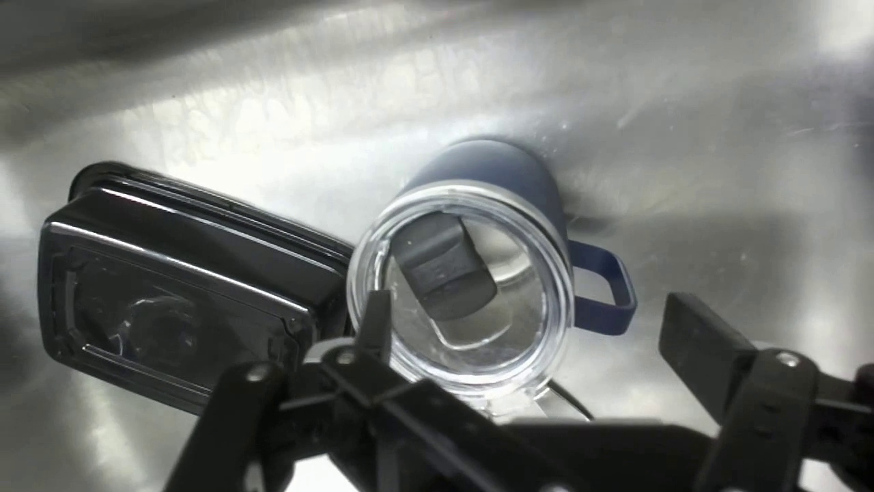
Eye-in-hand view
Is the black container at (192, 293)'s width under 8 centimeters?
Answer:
no
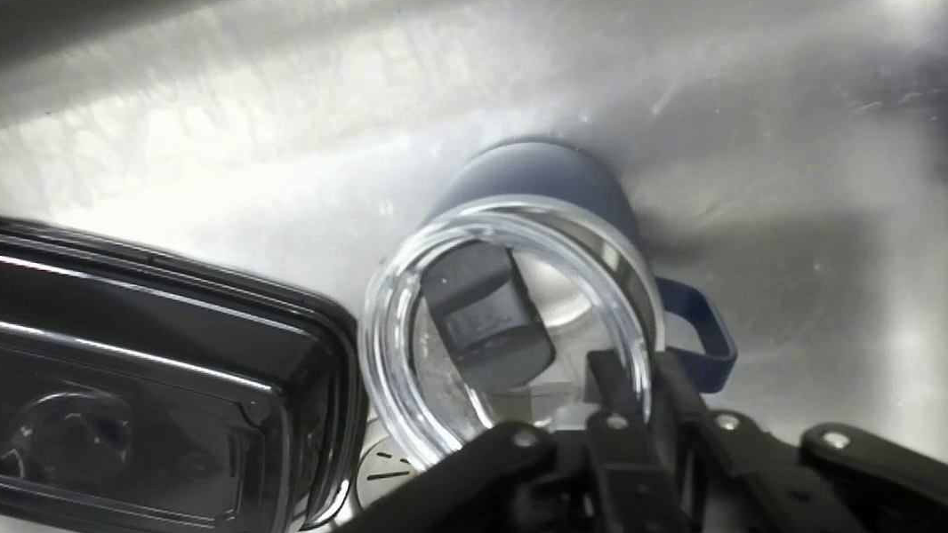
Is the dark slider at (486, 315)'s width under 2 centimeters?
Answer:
no
